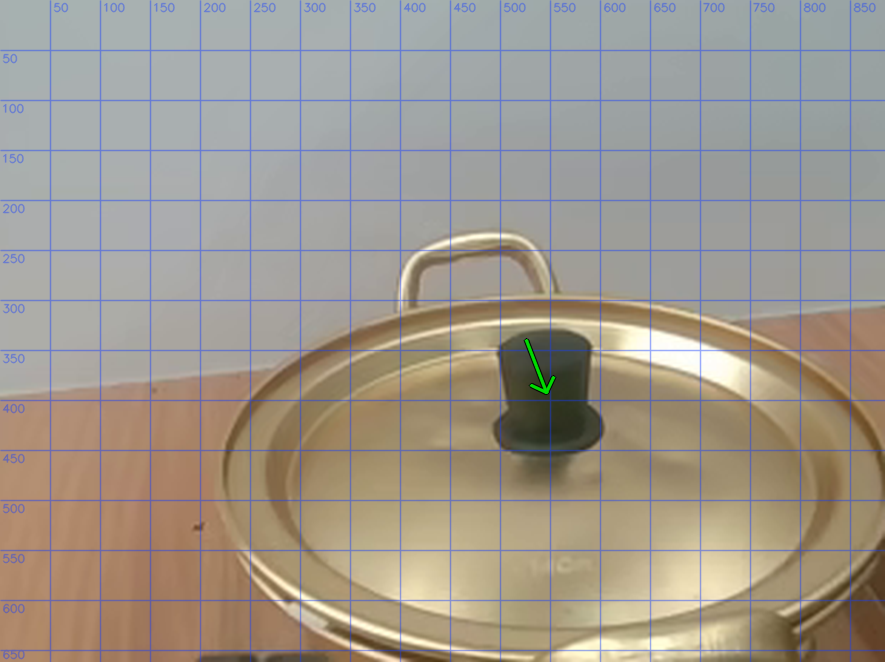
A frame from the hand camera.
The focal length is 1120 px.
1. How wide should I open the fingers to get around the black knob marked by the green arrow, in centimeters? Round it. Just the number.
2
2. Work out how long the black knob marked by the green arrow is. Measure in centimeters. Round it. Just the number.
3
